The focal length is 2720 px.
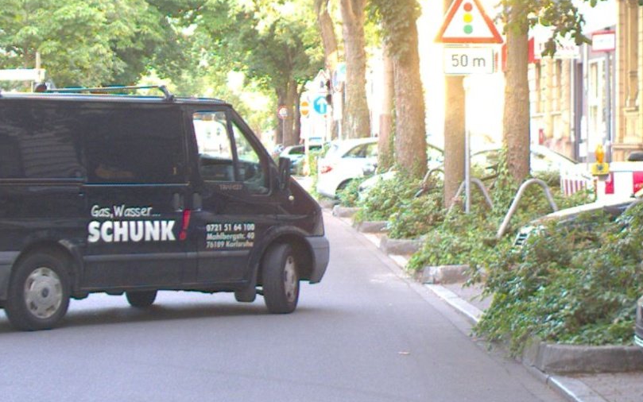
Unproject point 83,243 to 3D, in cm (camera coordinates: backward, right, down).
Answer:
(-2258, -198, 35)

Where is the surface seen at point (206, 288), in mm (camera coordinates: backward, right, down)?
(-23612, -998, 756)

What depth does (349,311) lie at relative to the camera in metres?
24.9

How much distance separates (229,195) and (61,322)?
2230mm

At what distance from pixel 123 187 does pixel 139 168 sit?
10.8 inches

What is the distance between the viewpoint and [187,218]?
77.4 feet

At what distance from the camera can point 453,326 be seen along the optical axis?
23.2 metres

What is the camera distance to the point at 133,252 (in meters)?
22.9

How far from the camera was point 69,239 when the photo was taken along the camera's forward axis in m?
22.5

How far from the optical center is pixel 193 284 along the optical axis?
77.4ft

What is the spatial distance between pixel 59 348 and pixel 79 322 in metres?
1.69

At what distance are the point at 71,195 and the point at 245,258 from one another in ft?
6.94

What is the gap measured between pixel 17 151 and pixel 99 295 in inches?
65.2

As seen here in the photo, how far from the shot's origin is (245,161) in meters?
24.6

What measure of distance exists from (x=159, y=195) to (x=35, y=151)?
132 centimetres

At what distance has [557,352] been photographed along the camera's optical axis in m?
18.8

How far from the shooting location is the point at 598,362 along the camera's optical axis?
58.5ft

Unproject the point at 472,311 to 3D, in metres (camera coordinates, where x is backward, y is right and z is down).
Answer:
(-25.14, 1.39, 1.01)
